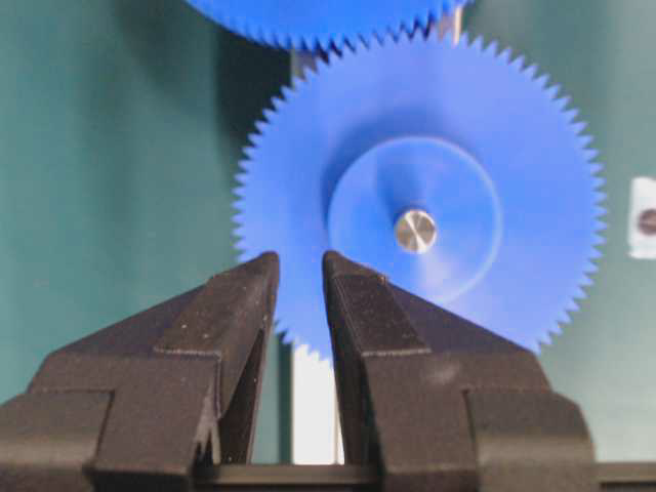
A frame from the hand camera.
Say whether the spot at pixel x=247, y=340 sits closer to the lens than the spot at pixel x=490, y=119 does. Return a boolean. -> True
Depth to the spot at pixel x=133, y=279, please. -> It's roughly 27.2 cm from the lens.
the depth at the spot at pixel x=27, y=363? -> Looks like 27.7 cm.
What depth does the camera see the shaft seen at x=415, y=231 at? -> I'd estimate 18.8 cm.
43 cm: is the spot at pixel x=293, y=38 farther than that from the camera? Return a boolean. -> False
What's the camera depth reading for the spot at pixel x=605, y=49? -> I'd say 24.4 cm.
